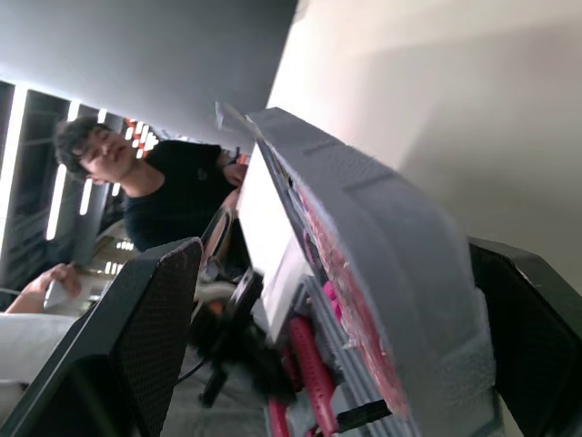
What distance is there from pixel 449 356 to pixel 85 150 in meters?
1.086

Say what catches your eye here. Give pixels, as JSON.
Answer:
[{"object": "person", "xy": [154, 183]}]

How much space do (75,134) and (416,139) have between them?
1002mm

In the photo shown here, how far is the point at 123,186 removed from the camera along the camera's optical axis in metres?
1.073

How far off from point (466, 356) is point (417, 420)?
0.048ft

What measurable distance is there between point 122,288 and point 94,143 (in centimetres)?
104.7

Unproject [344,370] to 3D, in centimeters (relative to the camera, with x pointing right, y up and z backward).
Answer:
(3.2, -8.8, -20.6)

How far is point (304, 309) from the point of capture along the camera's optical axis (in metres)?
0.292

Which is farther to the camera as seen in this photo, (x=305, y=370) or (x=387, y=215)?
(x=305, y=370)

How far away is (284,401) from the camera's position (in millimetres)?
261

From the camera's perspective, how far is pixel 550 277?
0.207 feet

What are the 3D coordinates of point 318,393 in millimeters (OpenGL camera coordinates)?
(19, -114, -232)

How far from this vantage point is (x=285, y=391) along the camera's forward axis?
0.260m

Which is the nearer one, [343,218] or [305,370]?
[343,218]

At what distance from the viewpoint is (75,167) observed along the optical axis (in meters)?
0.970

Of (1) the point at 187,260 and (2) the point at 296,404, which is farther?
(2) the point at 296,404

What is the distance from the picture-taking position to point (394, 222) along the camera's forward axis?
61 millimetres

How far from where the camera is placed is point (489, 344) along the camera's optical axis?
0.064 meters
